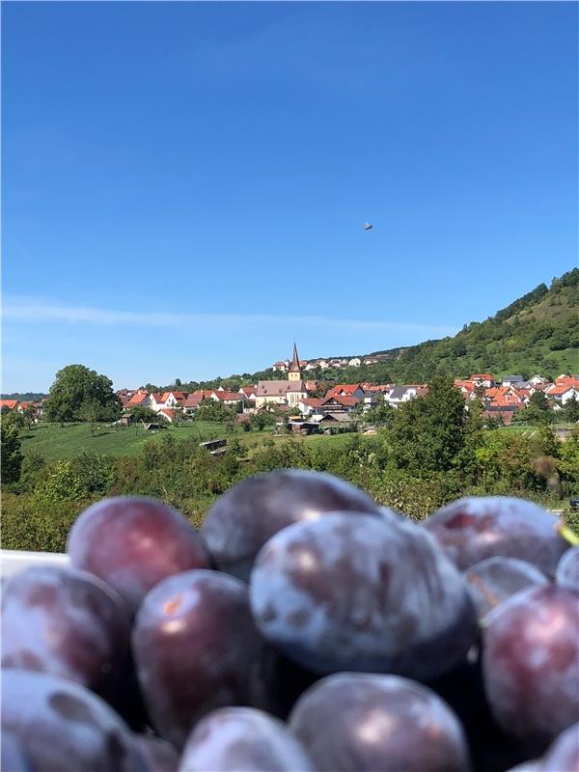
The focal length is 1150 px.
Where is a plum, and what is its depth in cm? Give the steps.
Location: (361, 597)
Opposite edges: (251, 574), (475, 622)
Size in the image = √((475 − 251)² + (622 − 574)²) = 229 px
True size ≈ 4.3 cm
Depth = focal length × true size ÷ size in the image = 1150 × 4.3 ÷ 229 = 21.6 cm
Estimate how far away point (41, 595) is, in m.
0.22
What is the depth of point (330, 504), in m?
0.22
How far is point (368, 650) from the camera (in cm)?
21.6
